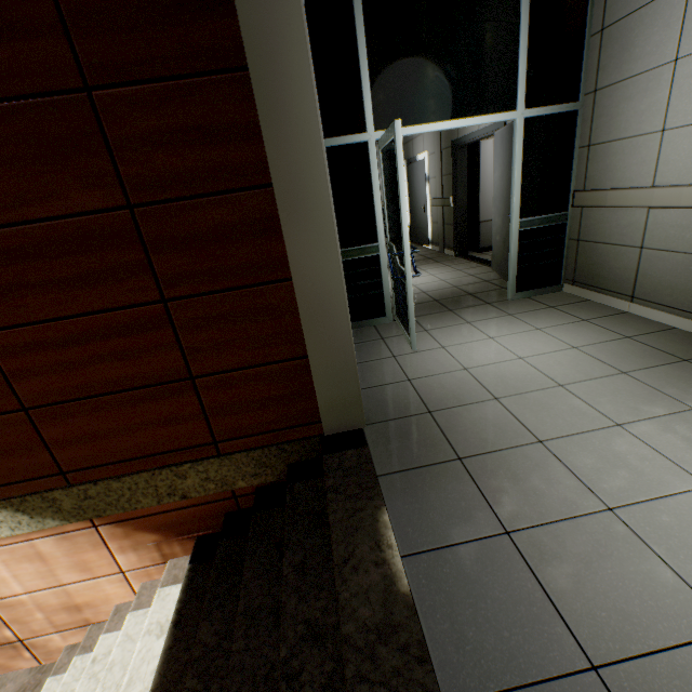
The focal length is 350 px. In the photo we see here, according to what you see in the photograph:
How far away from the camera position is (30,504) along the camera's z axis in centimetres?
231

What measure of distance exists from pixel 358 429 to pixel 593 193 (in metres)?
3.61

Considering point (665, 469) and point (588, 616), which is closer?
point (588, 616)

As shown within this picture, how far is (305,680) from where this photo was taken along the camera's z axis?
133 cm

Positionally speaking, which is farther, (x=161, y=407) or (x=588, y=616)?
(x=161, y=407)

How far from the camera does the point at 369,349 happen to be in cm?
364

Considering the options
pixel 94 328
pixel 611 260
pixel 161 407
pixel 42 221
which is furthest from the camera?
pixel 611 260

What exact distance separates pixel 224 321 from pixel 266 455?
0.99m

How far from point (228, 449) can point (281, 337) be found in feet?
2.96

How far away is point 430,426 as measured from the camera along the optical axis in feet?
7.66

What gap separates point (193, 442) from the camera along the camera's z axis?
233 cm

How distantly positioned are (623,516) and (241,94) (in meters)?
2.64

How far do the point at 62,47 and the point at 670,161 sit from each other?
4.23 meters

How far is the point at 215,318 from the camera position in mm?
2041

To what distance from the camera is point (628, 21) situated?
3.05 metres

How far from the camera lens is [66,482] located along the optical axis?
2.32 meters

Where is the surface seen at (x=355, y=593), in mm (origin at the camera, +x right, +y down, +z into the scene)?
(38, 1017, 1424)

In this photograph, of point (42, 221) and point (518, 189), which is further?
point (518, 189)

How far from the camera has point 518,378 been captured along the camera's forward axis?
271cm

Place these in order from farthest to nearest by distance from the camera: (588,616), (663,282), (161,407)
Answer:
1. (663,282)
2. (161,407)
3. (588,616)

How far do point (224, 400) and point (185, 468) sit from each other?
59cm

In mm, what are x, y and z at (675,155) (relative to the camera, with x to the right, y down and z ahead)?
(2741, -1589, 2881)

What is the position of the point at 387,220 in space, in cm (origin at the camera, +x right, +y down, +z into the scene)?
(46, -139, 383)
